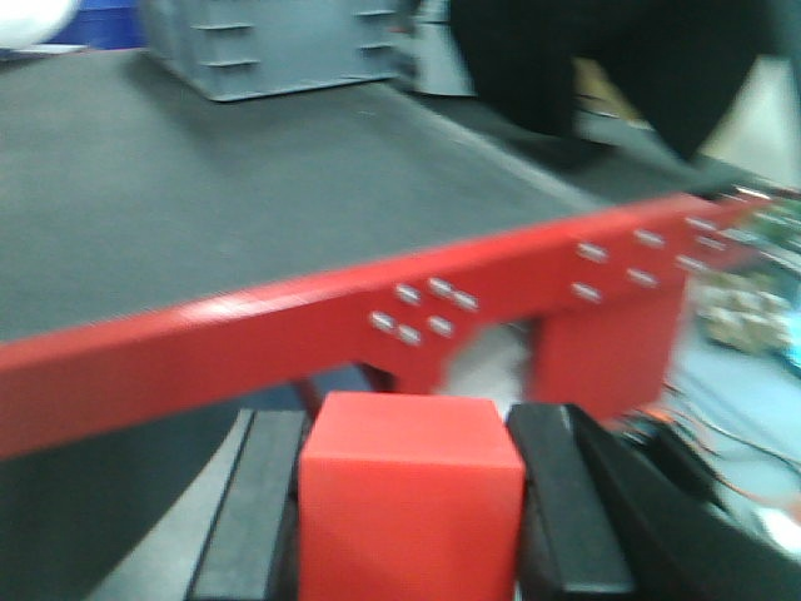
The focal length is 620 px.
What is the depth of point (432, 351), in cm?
65.9
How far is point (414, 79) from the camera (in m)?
1.052
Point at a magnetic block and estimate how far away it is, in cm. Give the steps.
Position in the image: (411, 501)
Edge pixels: (299, 497), (522, 497)
Span in the image = 522 - 299 = 223 px
True span: about 3.3 cm
Distance from the camera = focal length * true span / span in the image = 620 * 3.3 / 223 = 9.2 cm
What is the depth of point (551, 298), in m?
0.715
